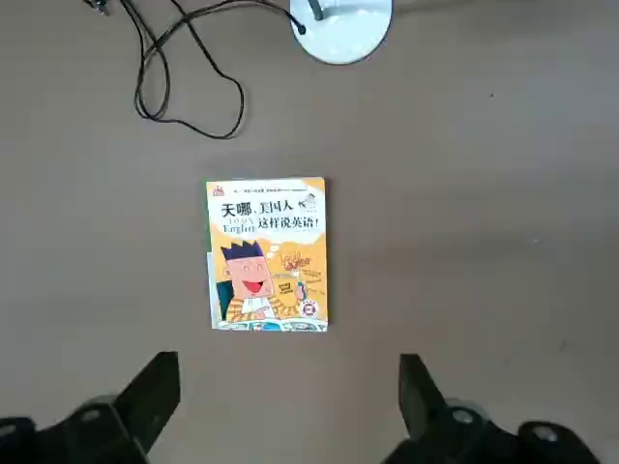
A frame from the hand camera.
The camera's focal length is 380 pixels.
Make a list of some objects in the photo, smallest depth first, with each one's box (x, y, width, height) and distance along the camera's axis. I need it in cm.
white round lamp base: [290, 0, 103, 65]; 52.0 cm
black power cord: [119, 0, 187, 140]; 56.3 cm
orange and white book: [205, 178, 123, 154]; 57.4 cm

